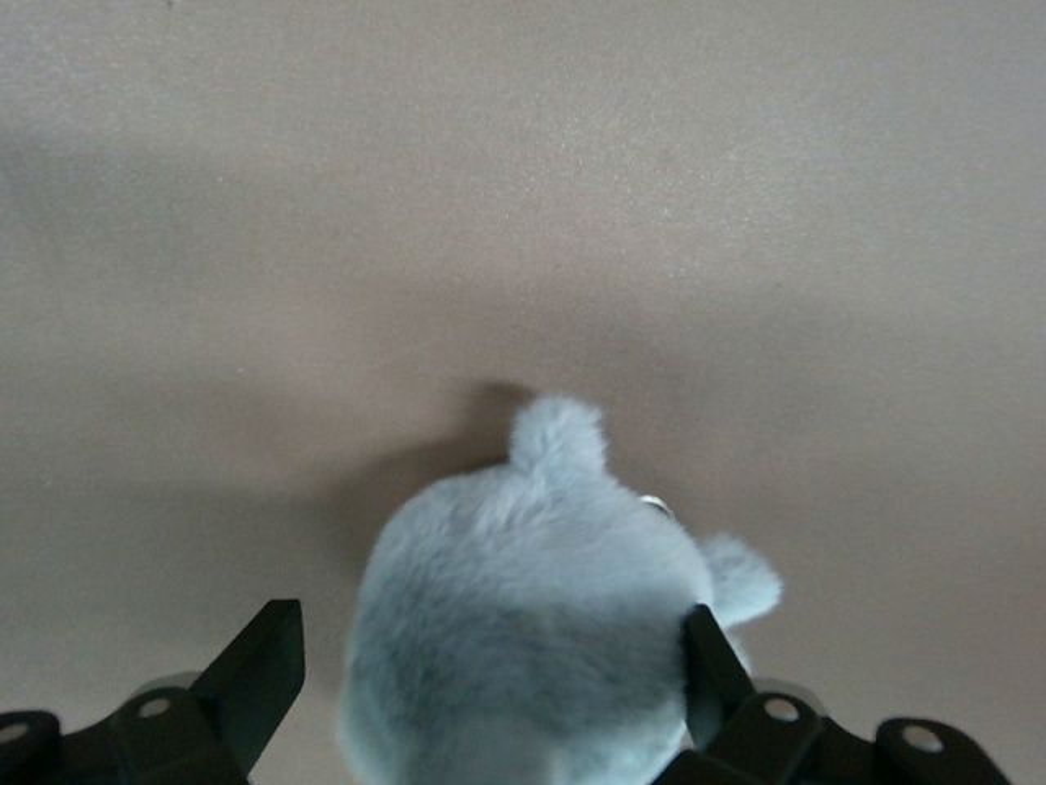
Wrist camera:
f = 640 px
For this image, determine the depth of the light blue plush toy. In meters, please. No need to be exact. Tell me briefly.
About 0.13 metres.
